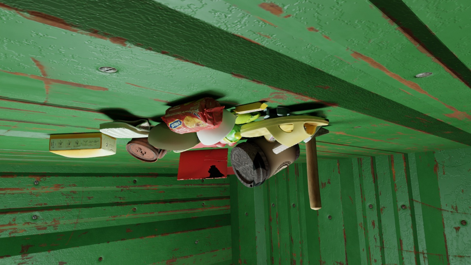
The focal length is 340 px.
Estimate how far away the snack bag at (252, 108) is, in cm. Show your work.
Endpoints: (233, 111), (267, 104)
Physical size ≈ 9.2 cm
Size in pixels = √((267 - 233)² + (111 - 104)²) = 35 px
Depth = focal length × physical size / size in pixels = 340 × 9.2 / 35 = 89.4 cm
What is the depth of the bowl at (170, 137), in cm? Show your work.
Endpoints: (150, 129), (197, 144)
Physical size ≈ 15.0 cm
Size in pixels = √((197 - 150)² + (144 - 129)²) = 49 px
Depth = focal length × physical size / size in pixels = 340 × 15.0 / 49 = 104.1 cm
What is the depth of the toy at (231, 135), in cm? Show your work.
Endpoints: (218, 147), (241, 125)
Physical size ≈ 10.5 cm
Size in pixels = √((241 - 218)² + (147 - 125)²) = 32 px
Depth = focal length × physical size / size in pixels = 340 × 10.5 / 32 = 111.6 cm
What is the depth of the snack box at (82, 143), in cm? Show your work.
Endpoints: (49, 146), (116, 144)
Physical size ≈ 25.6 cm
Size in pixels = √((116 - 49)² + (146 - 144)²) = 67 px
Depth = focal length × physical size / size in pixels = 340 × 25.6 / 67 = 129.9 cm
